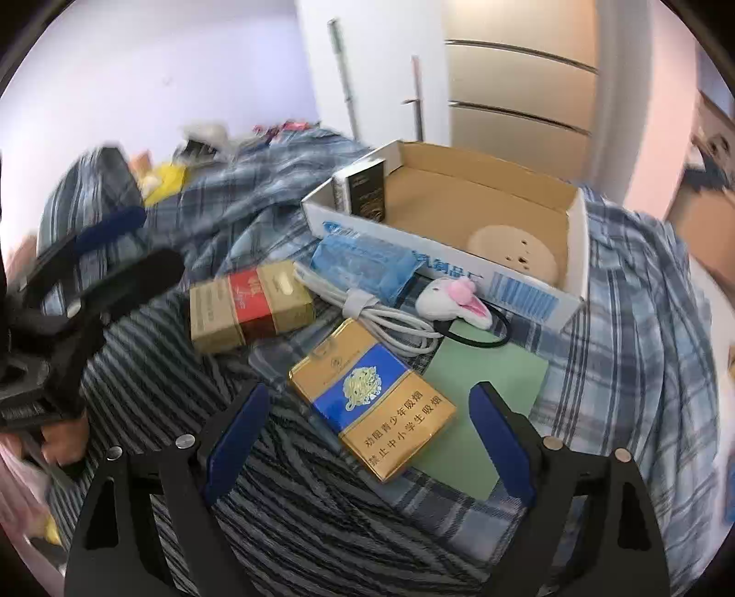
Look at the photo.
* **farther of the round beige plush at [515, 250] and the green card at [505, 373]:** round beige plush
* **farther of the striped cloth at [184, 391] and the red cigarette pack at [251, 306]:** red cigarette pack
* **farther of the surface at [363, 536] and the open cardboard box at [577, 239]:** open cardboard box at [577, 239]
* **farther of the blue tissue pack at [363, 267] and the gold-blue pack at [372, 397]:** blue tissue pack
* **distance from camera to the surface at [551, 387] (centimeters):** 14.7
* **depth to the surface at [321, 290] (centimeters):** 18.8
